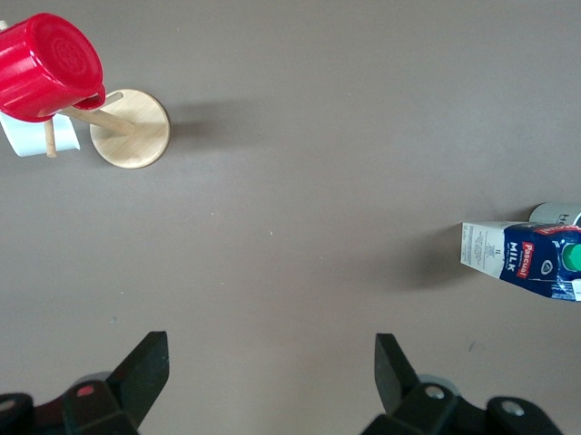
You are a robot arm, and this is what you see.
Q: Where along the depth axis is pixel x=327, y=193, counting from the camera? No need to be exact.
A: ~23 inches
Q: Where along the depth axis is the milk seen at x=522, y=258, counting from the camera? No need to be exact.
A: ~18 inches
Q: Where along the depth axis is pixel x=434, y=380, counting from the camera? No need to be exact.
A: ~24 inches
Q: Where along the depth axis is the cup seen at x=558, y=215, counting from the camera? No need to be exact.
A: ~21 inches
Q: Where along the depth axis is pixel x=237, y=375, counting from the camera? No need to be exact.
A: ~24 inches
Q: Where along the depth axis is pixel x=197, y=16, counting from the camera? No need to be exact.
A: ~22 inches
